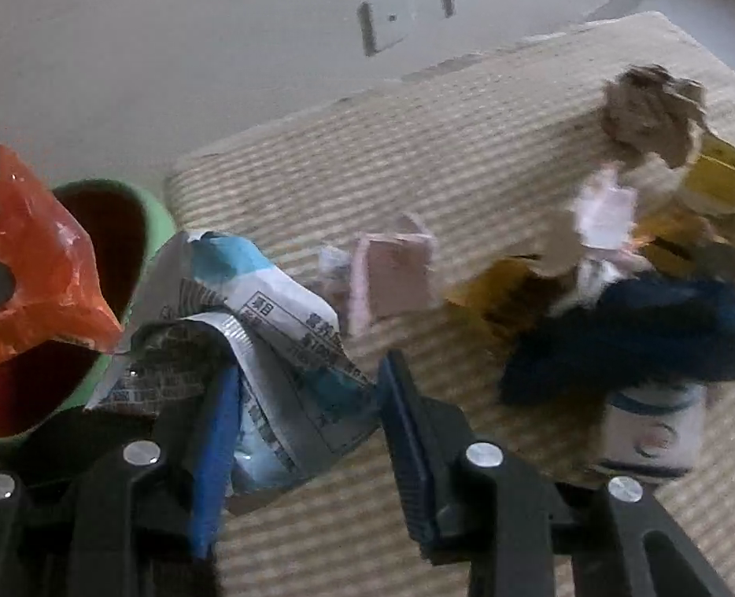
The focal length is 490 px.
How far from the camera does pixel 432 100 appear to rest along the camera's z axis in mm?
372

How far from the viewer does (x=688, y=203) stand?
27.7 centimetres

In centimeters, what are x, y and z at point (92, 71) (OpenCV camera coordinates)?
(-29.8, -24.6, 42.5)

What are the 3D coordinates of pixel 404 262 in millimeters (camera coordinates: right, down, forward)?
(21, -20, 264)

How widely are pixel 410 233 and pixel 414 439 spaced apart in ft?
0.611

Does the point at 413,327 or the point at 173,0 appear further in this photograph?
the point at 173,0

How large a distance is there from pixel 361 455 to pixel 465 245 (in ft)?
0.460

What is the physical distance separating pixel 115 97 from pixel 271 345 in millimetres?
497

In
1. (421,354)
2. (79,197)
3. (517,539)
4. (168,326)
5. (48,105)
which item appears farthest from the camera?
(48,105)

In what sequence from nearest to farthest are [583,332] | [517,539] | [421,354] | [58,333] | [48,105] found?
[517,539]
[58,333]
[583,332]
[421,354]
[48,105]

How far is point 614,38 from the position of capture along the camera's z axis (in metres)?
0.384

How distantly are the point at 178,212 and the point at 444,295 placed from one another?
21.2cm

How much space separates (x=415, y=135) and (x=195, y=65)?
0.327 meters

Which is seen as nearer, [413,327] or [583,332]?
[583,332]

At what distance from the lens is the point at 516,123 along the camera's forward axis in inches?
13.45

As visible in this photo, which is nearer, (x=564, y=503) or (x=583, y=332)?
(x=564, y=503)

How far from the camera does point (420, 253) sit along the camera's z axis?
0.858 ft

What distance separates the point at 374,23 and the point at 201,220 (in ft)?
1.583

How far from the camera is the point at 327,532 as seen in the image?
22.6cm

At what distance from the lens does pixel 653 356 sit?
18.7cm

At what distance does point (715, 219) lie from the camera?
0.892 feet

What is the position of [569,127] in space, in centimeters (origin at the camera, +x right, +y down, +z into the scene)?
(15.9, -12.7, 33.4)

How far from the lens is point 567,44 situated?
38.6 cm
